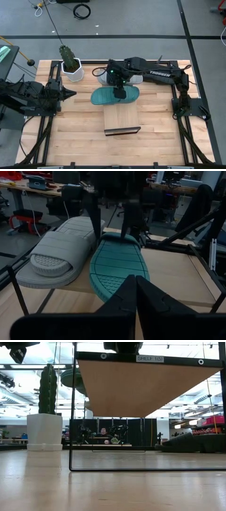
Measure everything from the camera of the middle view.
Q: Along the approach direction, how far must the gripper still advance to reach the grey slipper near 57,255?
Options: 18.5cm | 5.2cm | 9.8cm
A: 18.5cm
Q: what sideways move puts the gripper in line with the grey slipper near 57,255?
Options: 13.8cm to the left | 13.8cm to the right
A: 13.8cm to the left
